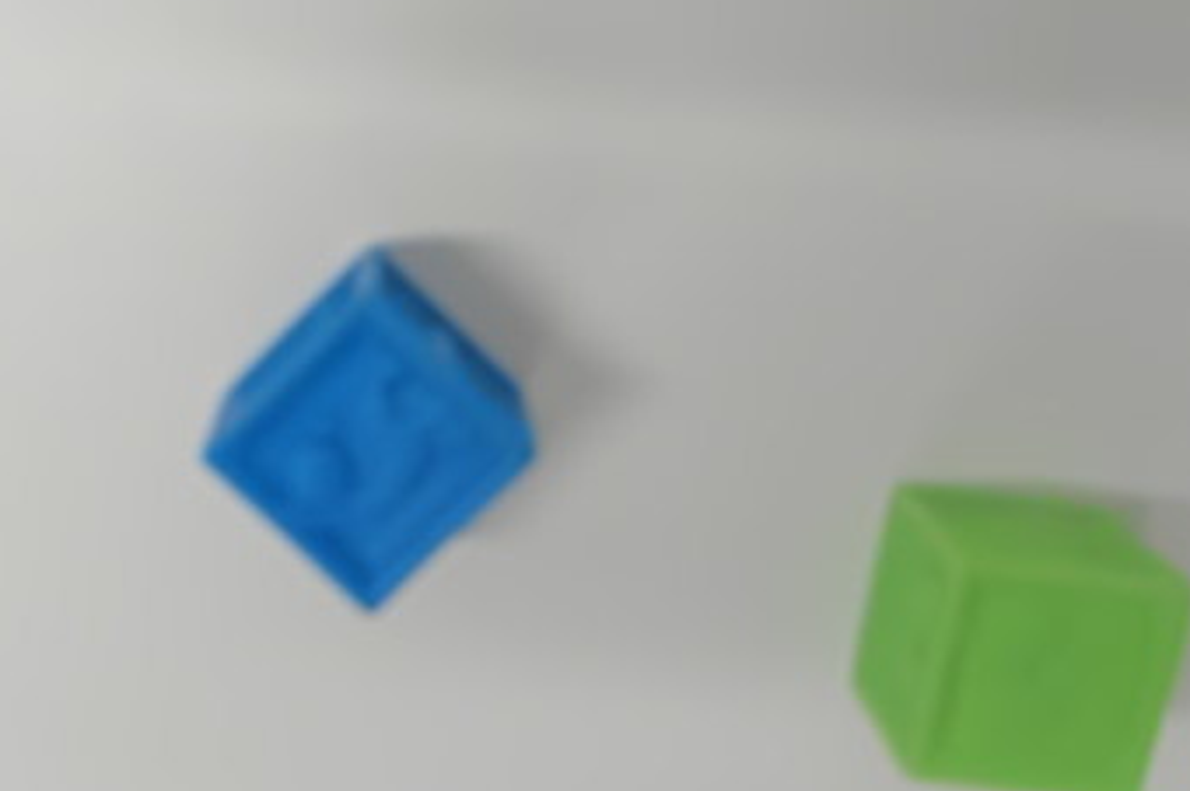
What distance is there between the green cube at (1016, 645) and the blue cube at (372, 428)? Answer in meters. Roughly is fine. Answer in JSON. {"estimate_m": 0.15}
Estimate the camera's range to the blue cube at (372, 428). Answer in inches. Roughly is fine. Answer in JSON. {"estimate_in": 15}
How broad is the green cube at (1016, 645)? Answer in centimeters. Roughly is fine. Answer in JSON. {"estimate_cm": 8}
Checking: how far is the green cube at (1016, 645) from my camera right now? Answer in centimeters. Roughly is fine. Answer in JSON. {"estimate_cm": 40}
